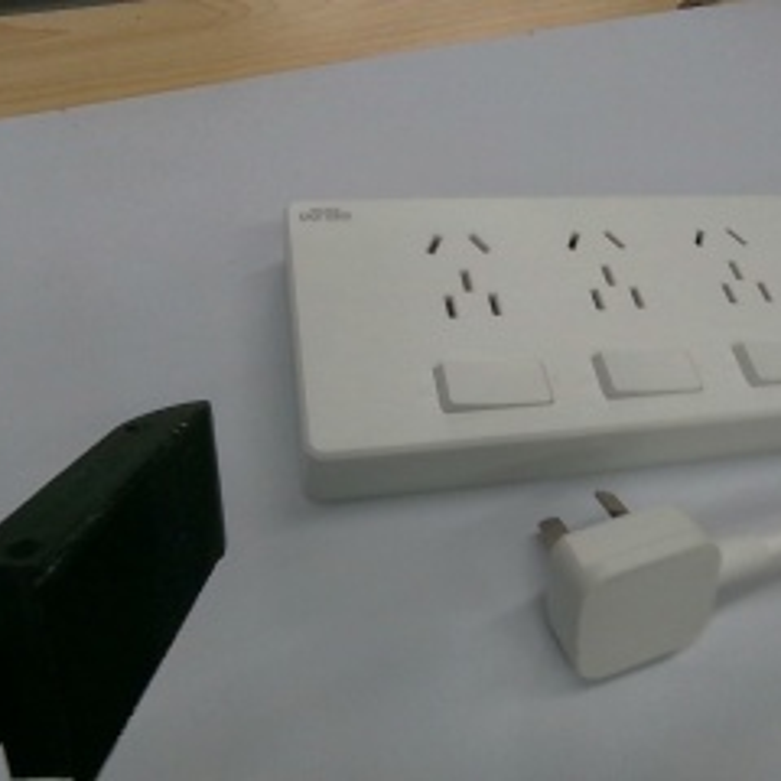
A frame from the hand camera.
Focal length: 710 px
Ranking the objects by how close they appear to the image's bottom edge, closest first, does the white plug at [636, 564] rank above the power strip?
yes

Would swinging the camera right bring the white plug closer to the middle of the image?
yes

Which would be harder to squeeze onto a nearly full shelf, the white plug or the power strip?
the power strip

